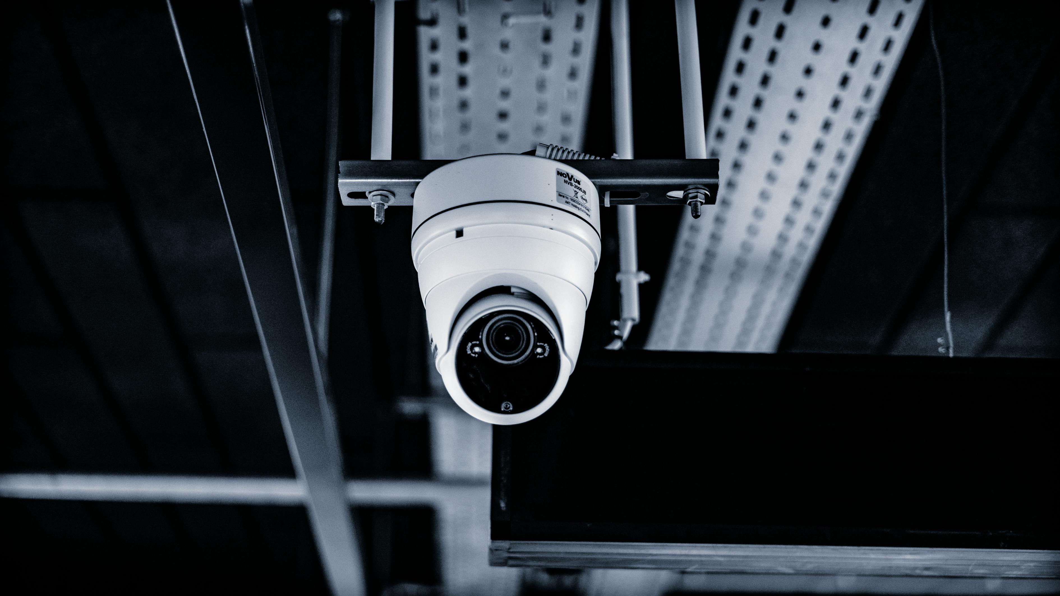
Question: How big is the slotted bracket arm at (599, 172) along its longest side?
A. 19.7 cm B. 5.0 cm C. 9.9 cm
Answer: A

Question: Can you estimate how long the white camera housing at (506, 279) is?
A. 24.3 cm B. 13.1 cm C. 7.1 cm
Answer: B

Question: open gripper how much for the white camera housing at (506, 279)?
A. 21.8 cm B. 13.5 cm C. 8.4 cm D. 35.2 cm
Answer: C

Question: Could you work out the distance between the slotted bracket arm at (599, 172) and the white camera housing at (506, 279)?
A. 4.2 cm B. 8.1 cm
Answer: B

